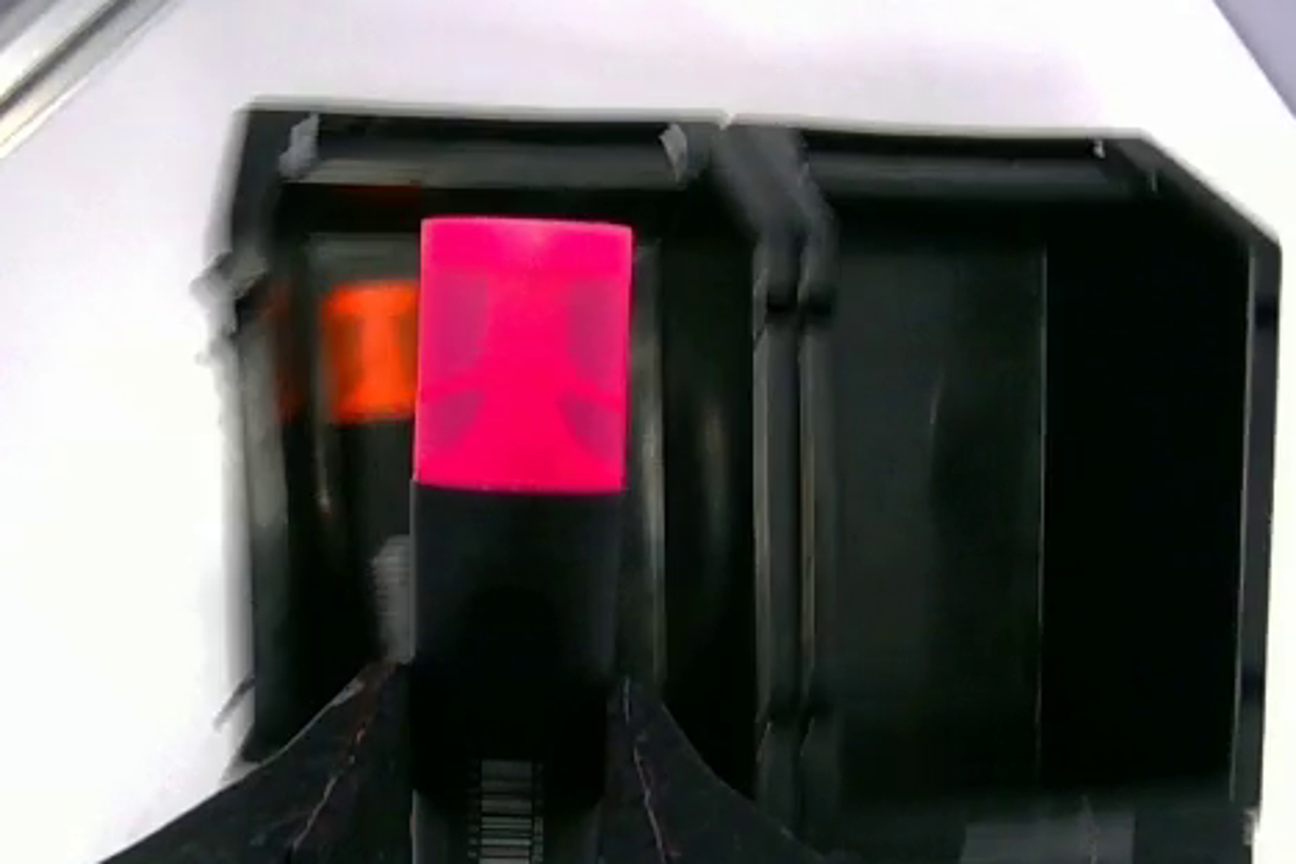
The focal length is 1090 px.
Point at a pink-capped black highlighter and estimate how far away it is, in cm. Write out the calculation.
Pixel: (527, 458)
Opposite edges: (418, 612), (617, 619)
Apparent size = sqrt((617 - 418)^2 + (619 - 612)^2) = 199 px
Actual size ≈ 2.4 cm
Distance = focal length * actual size / apparent size = 1090 * 2.4 / 199 = 13.1 cm
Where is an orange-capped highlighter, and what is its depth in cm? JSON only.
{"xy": [366, 353], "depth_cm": 27.6}
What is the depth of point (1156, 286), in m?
0.280
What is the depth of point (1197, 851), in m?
0.260
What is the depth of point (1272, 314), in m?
0.253
